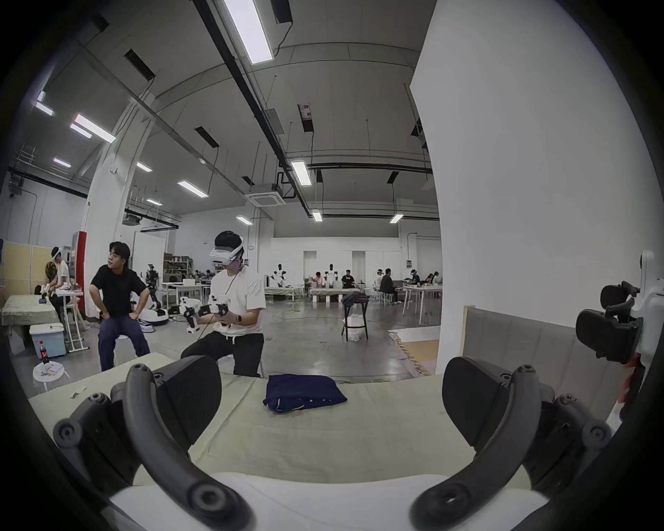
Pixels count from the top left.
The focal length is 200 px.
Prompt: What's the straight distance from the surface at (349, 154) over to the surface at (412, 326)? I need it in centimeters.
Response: 552.6 cm

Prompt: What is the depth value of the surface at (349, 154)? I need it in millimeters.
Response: 5871 mm

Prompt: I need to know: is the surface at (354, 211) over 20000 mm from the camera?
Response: nope

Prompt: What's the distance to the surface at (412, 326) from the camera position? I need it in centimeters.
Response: 365.8 cm

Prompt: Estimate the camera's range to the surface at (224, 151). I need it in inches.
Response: 216.5 in

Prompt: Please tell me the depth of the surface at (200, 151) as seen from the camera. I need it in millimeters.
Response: 5201 mm

